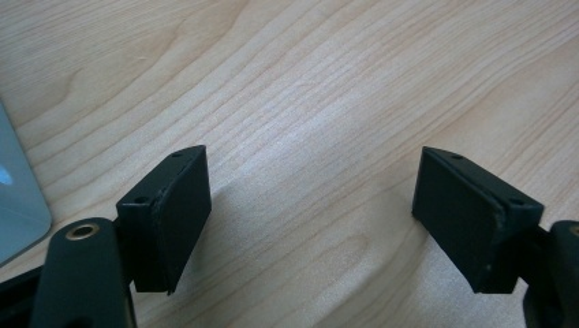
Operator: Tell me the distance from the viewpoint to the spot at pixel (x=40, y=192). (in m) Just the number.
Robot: 0.108
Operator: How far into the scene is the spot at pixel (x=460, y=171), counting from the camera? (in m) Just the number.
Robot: 0.075
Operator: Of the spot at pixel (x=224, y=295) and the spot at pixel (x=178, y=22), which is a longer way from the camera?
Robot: spot at pixel (x=178, y=22)
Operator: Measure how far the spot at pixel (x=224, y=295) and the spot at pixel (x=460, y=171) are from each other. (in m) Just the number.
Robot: 0.078
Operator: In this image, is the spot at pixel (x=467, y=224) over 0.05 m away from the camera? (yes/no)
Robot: Yes.
